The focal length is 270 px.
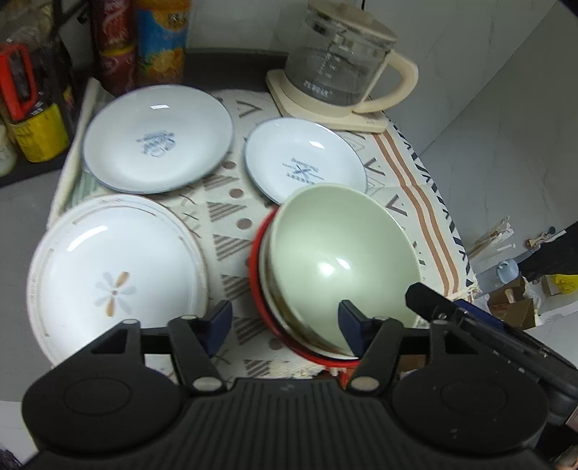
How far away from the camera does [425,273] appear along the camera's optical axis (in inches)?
14.85

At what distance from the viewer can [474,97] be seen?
28.67 inches

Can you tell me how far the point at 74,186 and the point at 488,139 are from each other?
3.838 feet

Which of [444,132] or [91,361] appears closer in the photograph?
[91,361]

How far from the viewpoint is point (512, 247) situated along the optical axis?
1.983 ft

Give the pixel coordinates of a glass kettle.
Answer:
[343, 61]

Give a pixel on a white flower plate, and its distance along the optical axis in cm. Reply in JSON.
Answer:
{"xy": [115, 278], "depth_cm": 24.0}

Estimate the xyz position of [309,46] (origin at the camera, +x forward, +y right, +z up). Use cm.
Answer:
(32.5, 3.4, 29.1)

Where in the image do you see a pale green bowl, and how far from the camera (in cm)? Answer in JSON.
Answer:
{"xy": [339, 260], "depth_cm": 28.1}

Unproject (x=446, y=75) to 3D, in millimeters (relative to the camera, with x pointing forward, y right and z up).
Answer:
(608, 499, 516)

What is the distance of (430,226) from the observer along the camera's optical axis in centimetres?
42.1

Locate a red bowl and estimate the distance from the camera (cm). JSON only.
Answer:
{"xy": [258, 274], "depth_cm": 20.9}

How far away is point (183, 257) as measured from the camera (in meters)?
0.26

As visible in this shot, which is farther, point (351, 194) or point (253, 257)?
point (351, 194)

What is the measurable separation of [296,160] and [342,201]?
0.507 feet

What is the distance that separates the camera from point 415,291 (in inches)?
6.16

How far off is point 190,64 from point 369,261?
441mm

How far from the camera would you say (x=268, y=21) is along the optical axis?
1.237 ft

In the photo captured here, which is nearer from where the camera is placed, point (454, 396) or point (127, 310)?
point (454, 396)

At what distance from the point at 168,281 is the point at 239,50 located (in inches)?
17.23

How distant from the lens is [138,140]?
1.048 feet
